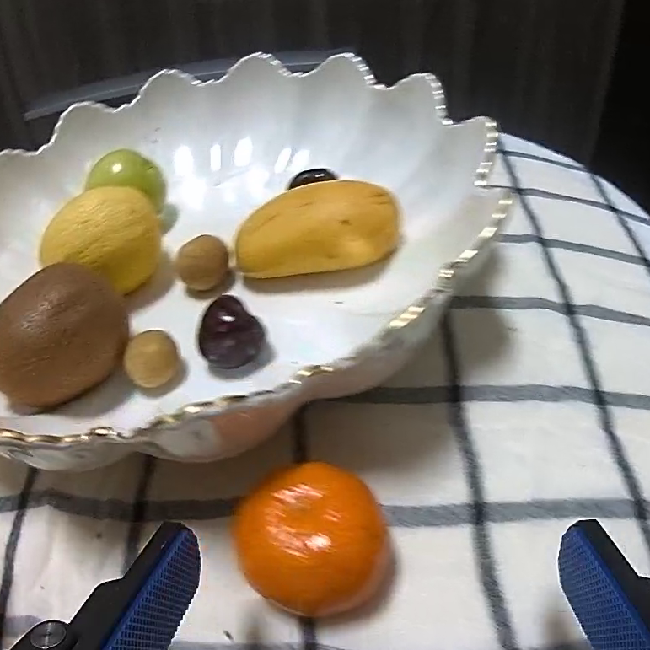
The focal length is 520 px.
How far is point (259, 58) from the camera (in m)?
0.281
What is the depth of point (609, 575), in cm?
8.8
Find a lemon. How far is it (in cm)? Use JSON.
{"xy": [104, 237], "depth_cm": 19.7}
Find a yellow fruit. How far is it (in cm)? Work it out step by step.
Pixel: (319, 228)
Edge pixels: (237, 235), (399, 219)
Size in the image = √((399 − 237)² + (235 − 219)²) = 163 px
True size ≈ 7.2 cm
Distance from the camera = focal length × true size / size in the image = 520 × 7.2 / 163 = 23.0 cm
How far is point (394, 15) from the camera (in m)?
0.624
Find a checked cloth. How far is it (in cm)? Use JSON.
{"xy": [539, 646], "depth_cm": 14.2}
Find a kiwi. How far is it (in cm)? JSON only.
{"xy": [55, 333], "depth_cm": 16.3}
